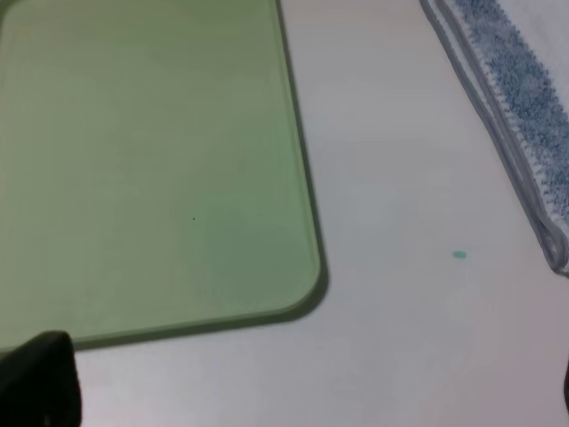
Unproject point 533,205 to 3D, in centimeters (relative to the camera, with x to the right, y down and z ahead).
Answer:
(17.7, -0.6, 42.1)

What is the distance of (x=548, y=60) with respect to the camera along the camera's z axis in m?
0.487

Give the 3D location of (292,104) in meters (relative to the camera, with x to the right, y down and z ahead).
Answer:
(0.006, -0.089, 0.482)

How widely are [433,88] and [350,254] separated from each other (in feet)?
0.582

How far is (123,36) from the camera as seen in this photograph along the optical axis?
55.2 centimetres

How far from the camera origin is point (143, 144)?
476 mm

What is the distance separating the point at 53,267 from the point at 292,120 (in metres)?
0.210

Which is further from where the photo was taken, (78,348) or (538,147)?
(538,147)

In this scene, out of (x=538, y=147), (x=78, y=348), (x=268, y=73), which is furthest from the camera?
(x=268, y=73)

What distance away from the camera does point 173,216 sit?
0.434m

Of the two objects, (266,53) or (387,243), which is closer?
(387,243)

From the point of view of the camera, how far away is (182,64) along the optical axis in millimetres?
526

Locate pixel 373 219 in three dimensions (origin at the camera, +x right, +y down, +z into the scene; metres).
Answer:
(0.065, 0.004, 0.425)

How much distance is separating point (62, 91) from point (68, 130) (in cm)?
4.8

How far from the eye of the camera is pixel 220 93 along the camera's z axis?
503mm

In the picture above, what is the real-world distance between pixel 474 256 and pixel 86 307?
0.864 ft

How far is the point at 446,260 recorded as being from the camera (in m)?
0.403

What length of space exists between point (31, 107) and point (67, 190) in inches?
3.98

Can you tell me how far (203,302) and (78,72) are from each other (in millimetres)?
261

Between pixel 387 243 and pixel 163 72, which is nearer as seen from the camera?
pixel 387 243

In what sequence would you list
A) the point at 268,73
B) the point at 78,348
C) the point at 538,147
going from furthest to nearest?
the point at 268,73
the point at 538,147
the point at 78,348

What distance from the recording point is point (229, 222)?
0.429m

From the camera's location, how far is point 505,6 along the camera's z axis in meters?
0.524
